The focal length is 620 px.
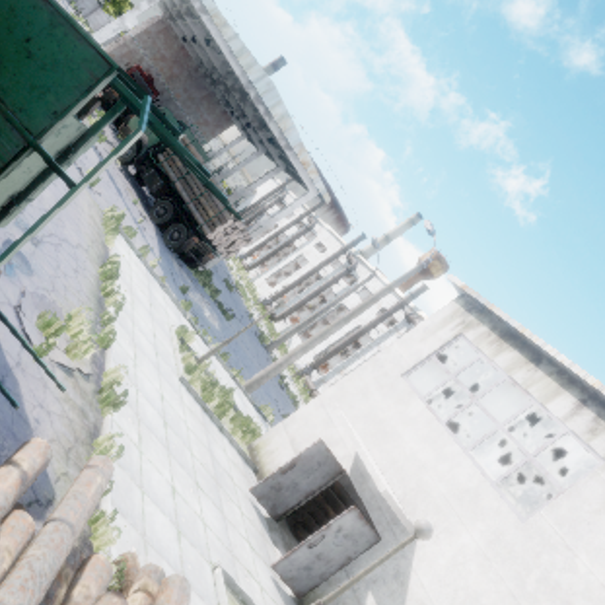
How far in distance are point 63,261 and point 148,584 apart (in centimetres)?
784

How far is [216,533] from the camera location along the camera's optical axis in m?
12.7

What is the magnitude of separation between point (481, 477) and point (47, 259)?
10368mm

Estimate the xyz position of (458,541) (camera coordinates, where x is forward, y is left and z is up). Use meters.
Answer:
(13.99, -3.09, -4.63)

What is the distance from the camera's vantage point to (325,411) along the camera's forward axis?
18927mm

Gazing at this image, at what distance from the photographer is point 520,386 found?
52.7 ft

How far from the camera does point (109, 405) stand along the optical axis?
10755 mm

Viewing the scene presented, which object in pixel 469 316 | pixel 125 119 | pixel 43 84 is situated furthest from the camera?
pixel 125 119

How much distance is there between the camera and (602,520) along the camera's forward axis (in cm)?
1281

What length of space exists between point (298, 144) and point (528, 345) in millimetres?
19241

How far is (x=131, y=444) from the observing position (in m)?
11.1

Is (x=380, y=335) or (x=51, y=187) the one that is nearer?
(x=51, y=187)

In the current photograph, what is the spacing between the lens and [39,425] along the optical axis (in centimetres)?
849

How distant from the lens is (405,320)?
52506 millimetres

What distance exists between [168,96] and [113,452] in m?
44.7

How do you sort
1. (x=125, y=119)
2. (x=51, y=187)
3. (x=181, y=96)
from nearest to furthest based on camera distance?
(x=51, y=187)
(x=125, y=119)
(x=181, y=96)

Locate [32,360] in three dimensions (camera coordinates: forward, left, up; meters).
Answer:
(9.29, 4.01, -0.78)

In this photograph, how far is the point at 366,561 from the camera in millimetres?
14775

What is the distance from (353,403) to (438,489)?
159 inches

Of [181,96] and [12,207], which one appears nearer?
[12,207]

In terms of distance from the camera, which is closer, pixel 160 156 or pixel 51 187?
pixel 51 187

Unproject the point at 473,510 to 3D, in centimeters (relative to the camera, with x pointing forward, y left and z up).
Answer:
(1430, -351, -413)

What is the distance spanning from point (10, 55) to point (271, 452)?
16441 mm
